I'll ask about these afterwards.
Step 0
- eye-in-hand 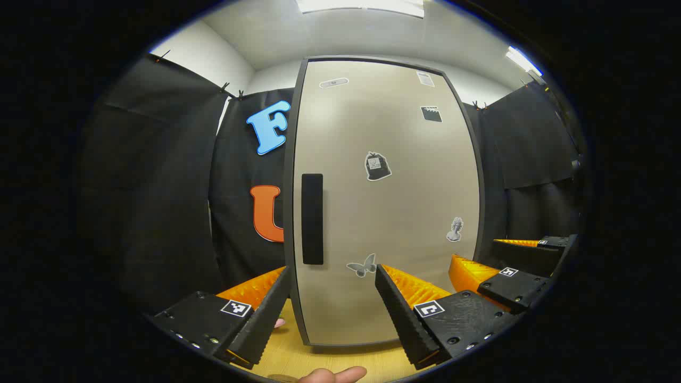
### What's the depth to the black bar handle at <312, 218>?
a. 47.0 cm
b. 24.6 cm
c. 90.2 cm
b

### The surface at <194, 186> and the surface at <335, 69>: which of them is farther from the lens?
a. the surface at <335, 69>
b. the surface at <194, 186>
b

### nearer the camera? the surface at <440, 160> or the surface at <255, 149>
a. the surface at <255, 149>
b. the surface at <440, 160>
b

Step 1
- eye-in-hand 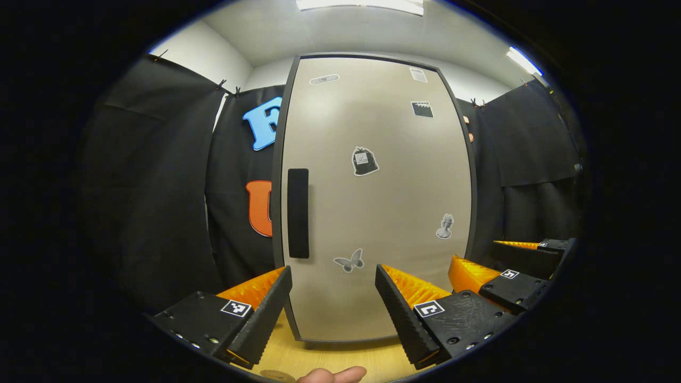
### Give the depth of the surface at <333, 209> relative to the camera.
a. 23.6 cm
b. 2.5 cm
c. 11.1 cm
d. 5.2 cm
a

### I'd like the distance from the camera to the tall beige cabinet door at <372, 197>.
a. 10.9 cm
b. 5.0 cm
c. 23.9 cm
c

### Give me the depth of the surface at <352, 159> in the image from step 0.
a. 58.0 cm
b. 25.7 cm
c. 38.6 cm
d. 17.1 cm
b

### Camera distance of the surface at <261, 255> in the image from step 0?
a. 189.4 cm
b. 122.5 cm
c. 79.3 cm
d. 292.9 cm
c

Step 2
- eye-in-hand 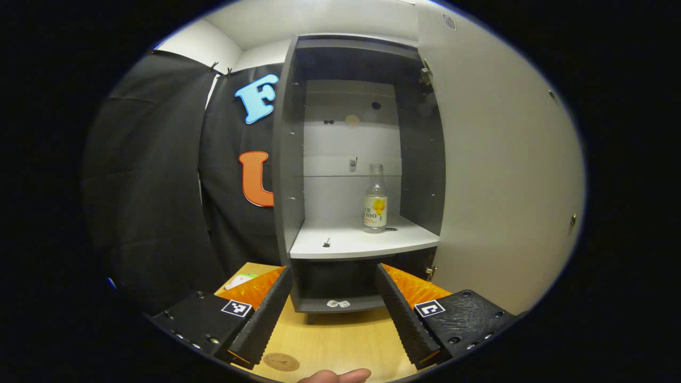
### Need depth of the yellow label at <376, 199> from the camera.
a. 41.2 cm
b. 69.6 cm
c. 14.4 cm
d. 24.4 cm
a

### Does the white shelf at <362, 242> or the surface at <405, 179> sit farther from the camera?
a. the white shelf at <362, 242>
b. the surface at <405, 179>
b

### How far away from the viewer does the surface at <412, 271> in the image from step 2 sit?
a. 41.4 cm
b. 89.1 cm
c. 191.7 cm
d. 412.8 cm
a

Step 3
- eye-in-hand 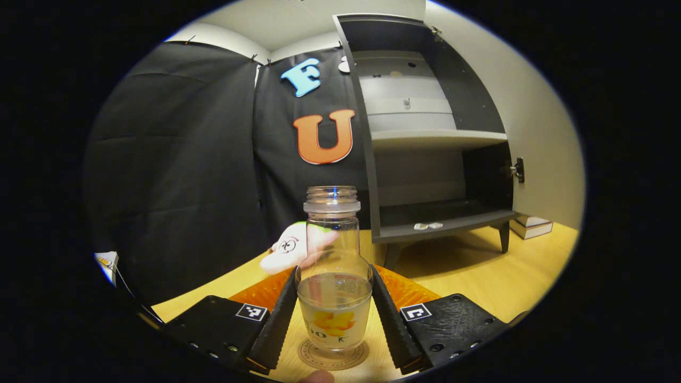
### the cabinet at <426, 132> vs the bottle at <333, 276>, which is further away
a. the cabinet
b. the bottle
a

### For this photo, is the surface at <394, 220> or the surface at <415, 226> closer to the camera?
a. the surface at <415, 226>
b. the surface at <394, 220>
a

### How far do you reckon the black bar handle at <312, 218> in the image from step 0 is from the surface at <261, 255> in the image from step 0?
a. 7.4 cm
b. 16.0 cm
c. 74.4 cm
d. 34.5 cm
c

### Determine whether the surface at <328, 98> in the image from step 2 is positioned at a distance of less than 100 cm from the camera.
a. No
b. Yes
b

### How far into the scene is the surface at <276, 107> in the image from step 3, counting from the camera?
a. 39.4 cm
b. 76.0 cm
b

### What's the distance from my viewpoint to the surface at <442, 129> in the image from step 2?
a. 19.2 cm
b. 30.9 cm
b

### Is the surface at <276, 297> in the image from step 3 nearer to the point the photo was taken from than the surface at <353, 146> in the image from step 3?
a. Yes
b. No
a

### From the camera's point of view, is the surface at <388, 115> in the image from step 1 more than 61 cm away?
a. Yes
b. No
b

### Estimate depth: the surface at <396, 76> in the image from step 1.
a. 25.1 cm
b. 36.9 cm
a

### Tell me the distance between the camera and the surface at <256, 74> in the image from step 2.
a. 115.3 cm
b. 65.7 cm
b

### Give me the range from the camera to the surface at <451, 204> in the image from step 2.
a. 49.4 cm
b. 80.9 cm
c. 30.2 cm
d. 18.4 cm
c

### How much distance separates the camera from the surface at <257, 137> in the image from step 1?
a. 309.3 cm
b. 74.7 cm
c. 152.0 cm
b

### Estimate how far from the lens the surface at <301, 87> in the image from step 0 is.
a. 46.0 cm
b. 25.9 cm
b

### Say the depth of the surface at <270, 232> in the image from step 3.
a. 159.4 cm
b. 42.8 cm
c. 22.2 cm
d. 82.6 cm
d

